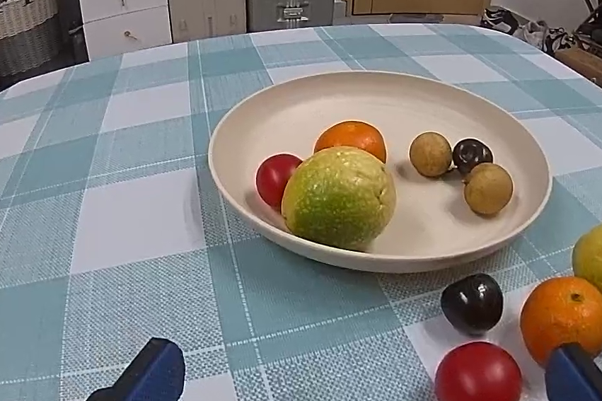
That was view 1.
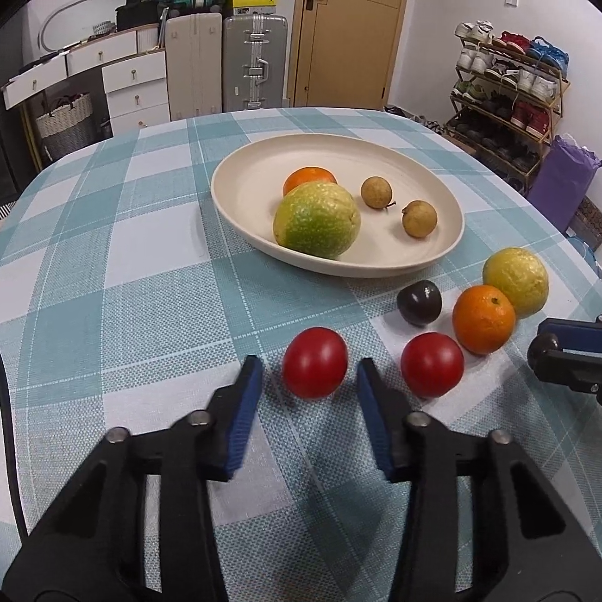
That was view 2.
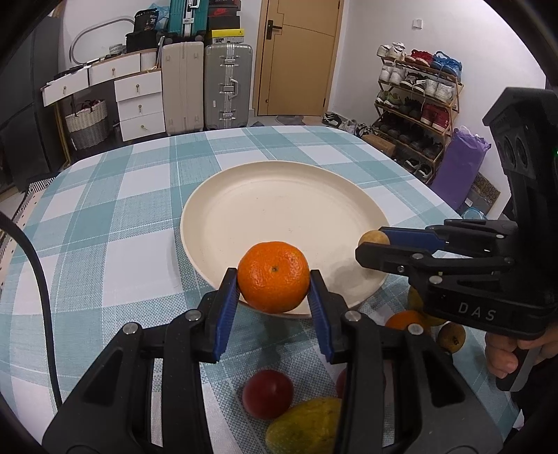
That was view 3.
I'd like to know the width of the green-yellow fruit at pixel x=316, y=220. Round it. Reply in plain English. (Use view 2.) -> Something like 0.05 m.
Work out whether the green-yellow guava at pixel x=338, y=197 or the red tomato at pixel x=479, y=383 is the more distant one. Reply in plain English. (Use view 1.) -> The green-yellow guava is further away.
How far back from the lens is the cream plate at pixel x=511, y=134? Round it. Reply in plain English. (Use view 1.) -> The depth is 0.32 m.
